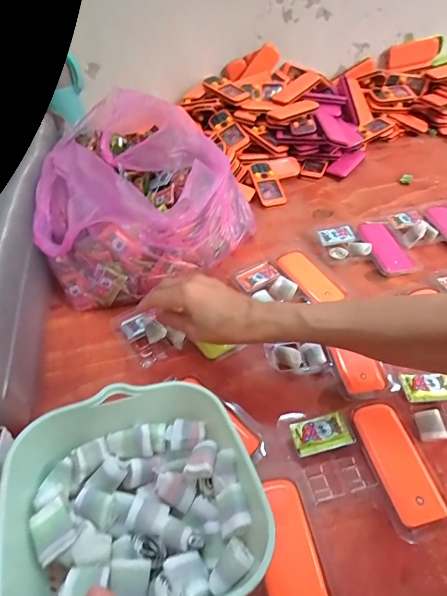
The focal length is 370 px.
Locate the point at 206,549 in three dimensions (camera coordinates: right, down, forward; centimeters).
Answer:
(-1.2, 17.6, 25.9)

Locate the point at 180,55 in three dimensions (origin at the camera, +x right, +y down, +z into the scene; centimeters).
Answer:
(-8.9, -50.8, 77.5)

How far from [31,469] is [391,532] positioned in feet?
0.980

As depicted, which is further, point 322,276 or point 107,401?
point 322,276

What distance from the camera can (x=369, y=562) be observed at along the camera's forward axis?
30.3 centimetres

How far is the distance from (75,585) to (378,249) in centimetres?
52.2

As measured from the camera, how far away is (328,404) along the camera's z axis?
39.1 centimetres

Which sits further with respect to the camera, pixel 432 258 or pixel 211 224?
pixel 432 258

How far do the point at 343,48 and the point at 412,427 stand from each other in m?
0.846

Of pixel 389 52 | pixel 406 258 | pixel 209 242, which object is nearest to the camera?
pixel 209 242

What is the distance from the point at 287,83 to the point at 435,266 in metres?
0.518

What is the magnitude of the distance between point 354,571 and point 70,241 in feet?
1.458

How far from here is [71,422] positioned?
0.294 metres

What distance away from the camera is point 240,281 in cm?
50.9

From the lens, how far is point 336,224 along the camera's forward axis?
0.609 metres

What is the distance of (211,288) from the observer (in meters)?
0.360

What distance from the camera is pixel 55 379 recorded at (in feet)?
1.395

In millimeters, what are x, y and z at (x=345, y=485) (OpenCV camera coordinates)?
(113, 173, 341)

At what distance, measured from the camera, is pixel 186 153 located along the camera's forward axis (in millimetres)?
510

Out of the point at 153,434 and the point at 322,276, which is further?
the point at 322,276

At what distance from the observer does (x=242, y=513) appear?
0.821ft

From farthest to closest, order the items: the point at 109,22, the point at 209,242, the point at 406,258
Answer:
the point at 109,22 > the point at 406,258 > the point at 209,242

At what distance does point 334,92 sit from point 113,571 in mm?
909
